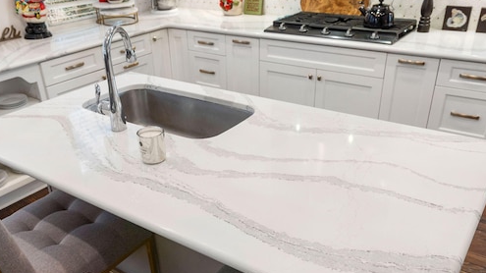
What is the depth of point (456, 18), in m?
2.977
